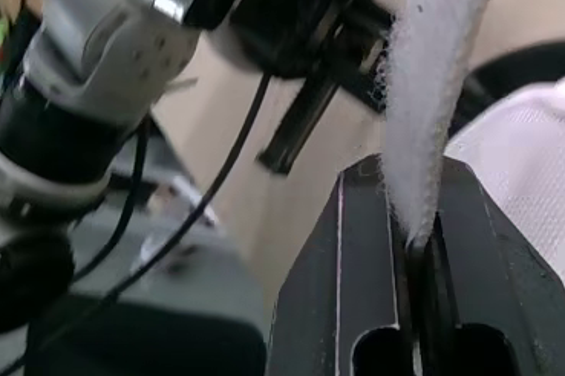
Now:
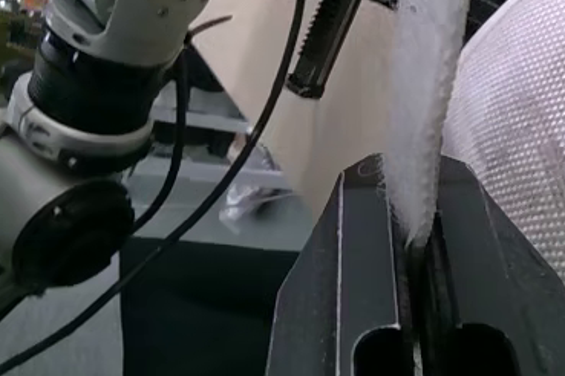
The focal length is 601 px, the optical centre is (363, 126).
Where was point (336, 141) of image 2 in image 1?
[291, 218]
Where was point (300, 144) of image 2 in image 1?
[253, 216]
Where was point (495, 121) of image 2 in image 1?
hidden
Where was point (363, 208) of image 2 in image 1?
on the gripper
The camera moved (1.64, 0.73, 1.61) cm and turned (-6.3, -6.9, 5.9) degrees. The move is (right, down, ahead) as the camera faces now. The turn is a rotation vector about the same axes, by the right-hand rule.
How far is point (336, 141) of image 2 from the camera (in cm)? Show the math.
In image 1: (291, 218)
Lens distortion: small
With the camera's turn undone = (291, 218) rotated by (6.3, 6.9, -5.9) degrees = (370, 154)
Disparity in x = 370 - 336 = 34 px
Pixels from centre = 370 - 363 = 7 px
Depth = (focal length × move right - pixels from centre × move ahead) / disparity = (601 × 1.64 - 7 × 1.61) / 34 = (985.64 - 11.27) / 34 = 974.37 / 34 = 28.7 cm
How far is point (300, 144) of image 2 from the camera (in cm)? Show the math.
In image 1: (253, 216)
Lens distortion: small
With the camera's turn undone = (253, 216) rotated by (6.3, 6.9, -5.9) degrees = (333, 155)
Disparity in x = 333 - 300 = 33 px
Pixels from centre = 333 - 363 = -30 px
Depth = (focal length × move right - pixels from centre × move ahead) / disparity = (601 × 1.64 - (-30) × 1.61) / 33 = (985.64 - (-48.3)) / 33 = 1033.94 / 33 = 31.3 cm
